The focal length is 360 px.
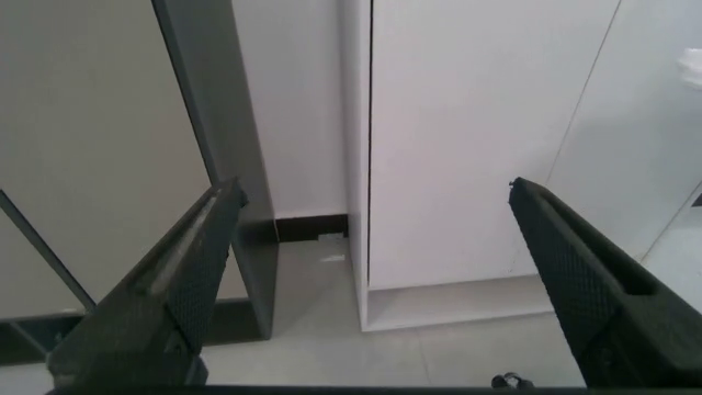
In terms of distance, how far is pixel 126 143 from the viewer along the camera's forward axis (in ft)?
1.28

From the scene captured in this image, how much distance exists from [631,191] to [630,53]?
21.4 cm

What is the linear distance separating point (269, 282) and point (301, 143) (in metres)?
0.28

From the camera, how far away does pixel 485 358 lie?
2.073 ft

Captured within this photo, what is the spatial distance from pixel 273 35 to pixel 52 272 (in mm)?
482

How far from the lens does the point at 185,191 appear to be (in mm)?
434

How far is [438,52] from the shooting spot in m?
0.37

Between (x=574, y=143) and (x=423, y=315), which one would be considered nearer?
(x=574, y=143)

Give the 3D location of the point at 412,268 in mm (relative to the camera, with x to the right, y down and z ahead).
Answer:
(104, 110, 575)

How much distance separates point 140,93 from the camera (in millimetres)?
360

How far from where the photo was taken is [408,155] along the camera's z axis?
43.9cm

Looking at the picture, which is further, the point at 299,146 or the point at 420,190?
the point at 299,146

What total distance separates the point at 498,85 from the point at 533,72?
40 mm

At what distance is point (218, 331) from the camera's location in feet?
2.08

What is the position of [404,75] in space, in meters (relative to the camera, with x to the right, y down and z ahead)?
(0.059, -0.132, 0.379)

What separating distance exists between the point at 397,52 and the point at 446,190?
199 millimetres

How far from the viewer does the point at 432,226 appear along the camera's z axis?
1.710 feet

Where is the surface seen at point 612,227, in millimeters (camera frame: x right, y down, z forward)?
(419, 45, 561)

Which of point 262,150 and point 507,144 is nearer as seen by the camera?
point 507,144

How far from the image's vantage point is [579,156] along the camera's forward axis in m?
0.47

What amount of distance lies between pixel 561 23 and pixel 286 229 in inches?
25.22
